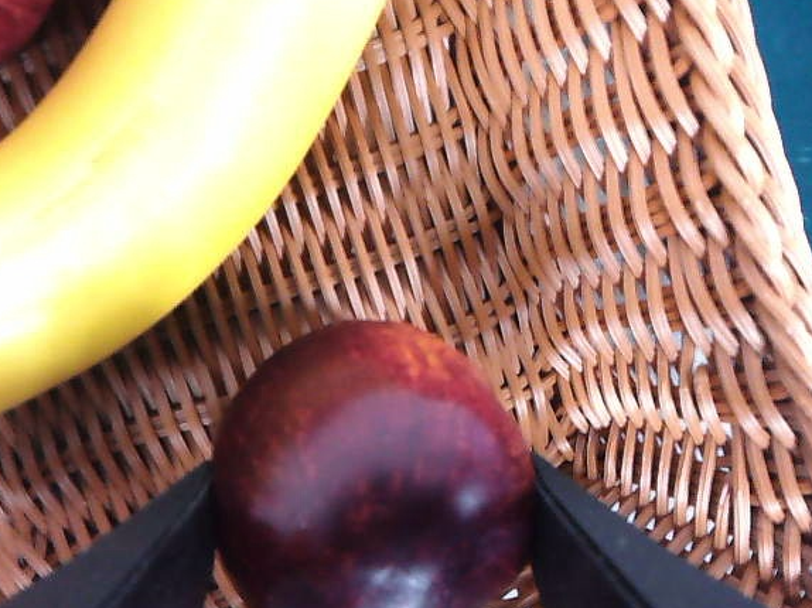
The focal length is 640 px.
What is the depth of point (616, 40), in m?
0.119
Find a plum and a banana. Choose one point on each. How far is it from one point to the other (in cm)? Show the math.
Plum: at (374, 492), depth ~ 9.3 cm
Banana: at (96, 194), depth ~ 10.6 cm
Offset in the image plane ~ 6.5 cm
Depth offset = 10.6 - 9.3 = 1.3 cm
Straight-line distance = sqrt(offset in the image plane**2 + depth offset**2) = sqrt(6.5**2 + 1.3**2) = 6.6 cm
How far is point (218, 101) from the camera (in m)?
0.107
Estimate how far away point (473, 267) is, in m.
0.161
